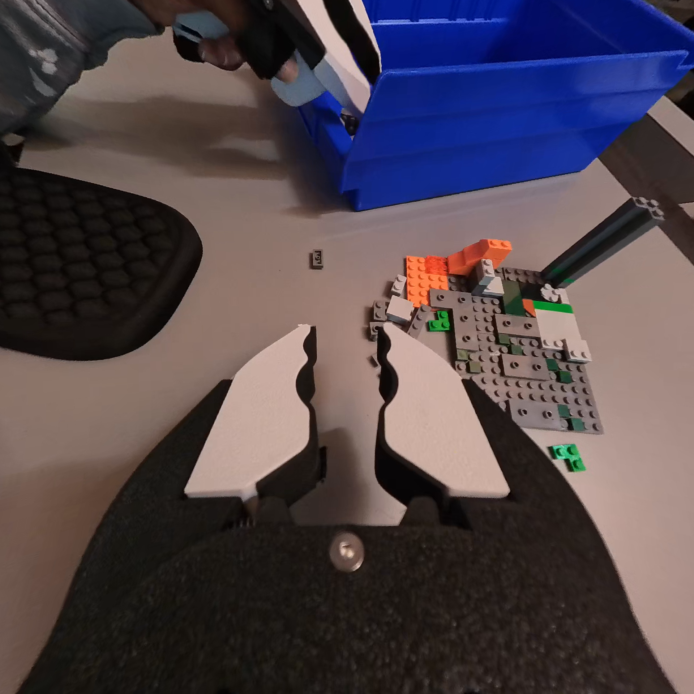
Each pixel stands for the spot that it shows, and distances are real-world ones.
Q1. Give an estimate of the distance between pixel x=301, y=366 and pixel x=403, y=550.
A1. 6.3 cm

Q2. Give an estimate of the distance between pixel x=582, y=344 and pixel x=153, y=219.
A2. 31.5 cm

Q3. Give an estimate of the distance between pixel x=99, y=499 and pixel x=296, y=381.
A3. 14.1 cm

